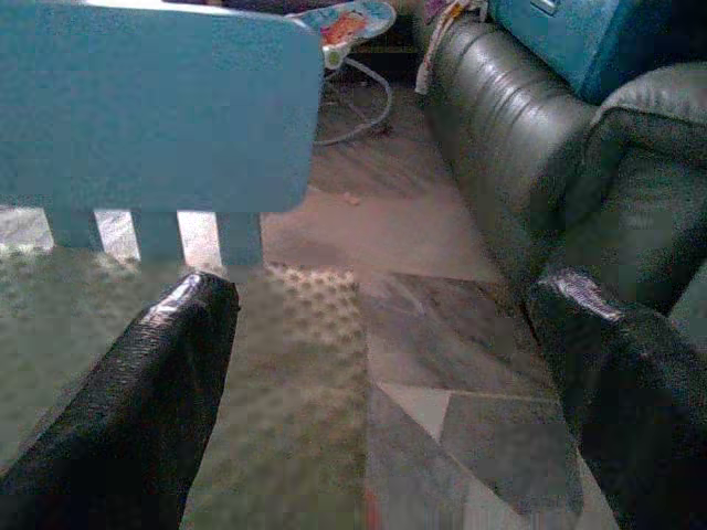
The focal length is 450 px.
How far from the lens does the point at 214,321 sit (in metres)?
0.09

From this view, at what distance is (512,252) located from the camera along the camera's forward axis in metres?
0.93

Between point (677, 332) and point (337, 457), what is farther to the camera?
point (337, 457)

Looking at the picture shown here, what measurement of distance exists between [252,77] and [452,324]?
0.71 m

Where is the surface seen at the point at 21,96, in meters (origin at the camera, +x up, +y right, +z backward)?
(0.152, -0.306, -0.412)

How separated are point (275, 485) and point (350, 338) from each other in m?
0.15

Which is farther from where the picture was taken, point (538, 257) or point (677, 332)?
point (538, 257)

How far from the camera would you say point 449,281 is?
42.17 inches

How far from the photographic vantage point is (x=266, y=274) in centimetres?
48.8

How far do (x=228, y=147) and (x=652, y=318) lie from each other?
0.42 meters

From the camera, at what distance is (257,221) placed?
49.0 centimetres

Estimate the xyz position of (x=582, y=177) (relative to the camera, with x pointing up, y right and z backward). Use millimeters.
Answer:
(128, 353, -685)

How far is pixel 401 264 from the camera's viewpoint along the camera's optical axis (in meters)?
1.11

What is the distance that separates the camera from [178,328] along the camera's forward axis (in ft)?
0.24

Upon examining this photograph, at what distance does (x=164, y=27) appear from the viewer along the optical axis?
38.7 cm

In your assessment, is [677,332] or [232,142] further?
[232,142]

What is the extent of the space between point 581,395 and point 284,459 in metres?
0.30
